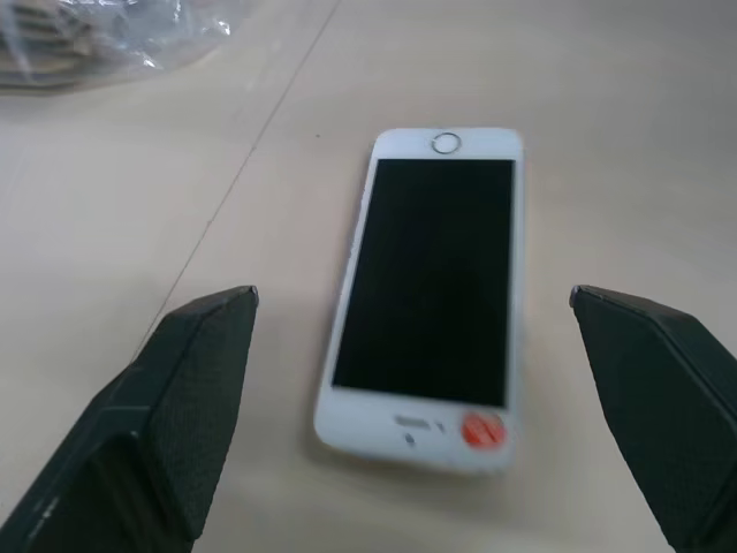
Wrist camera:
How far would I have to move to get from point 179,226 to point 624,400 in a straight line?
(a) 6.3 inches
(b) 30.0 inches
(c) 2.9 inches
(d) 13.7 inches
a
Depth check: is point 624,400 in front of point 162,39 from the camera's point of view?
(a) Yes
(b) No
a
Point 356,517 nearer to the lens than point 270,153?
(a) No
(b) Yes
b
What's the camera depth reading for point 479,234?
(a) 9.5 inches
(b) 5.7 inches
b
Tell me the distance from the viewpoint to point 179,226.
(a) 3.5 inches
(b) 1.8 inches
(c) 7.0 inches
c
Using depth, how far is point 356,517 from point 270,153?
(a) 32.7 inches
(b) 18.1 inches
(c) 5.5 inches
(d) 10.0 inches
c
